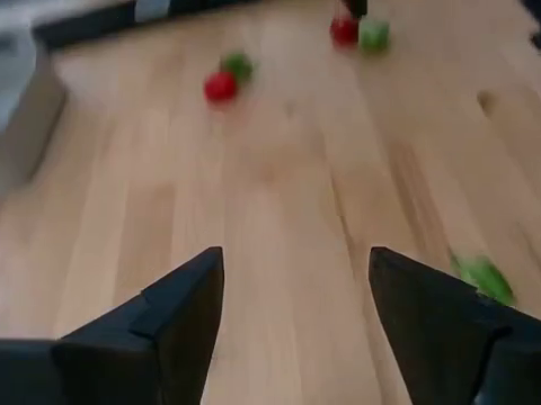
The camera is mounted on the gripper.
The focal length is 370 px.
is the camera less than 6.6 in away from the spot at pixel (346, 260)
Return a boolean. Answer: False
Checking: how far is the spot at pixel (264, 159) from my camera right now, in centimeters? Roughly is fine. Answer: 34
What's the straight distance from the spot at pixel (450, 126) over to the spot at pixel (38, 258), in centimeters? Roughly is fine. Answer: 38
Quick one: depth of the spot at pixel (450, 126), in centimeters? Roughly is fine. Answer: 32
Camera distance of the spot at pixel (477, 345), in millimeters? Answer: 61
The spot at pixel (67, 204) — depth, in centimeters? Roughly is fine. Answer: 35
